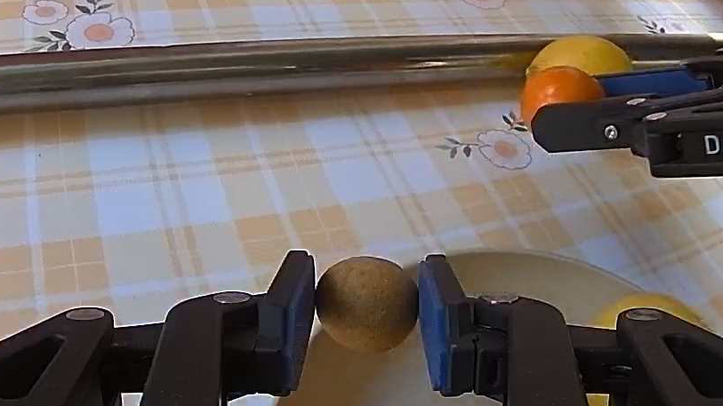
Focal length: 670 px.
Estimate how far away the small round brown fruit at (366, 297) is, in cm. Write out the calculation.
Physical size ≈ 2.2 cm
Edge pixels: (366, 256), (366, 352)
Size in the image = 352 - 256 = 96 px
Distance = focal length * physical size / size in the image = 670 * 2.2 / 96 = 15.4 cm
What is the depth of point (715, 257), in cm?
32.0
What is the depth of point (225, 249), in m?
0.260
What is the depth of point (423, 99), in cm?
36.3
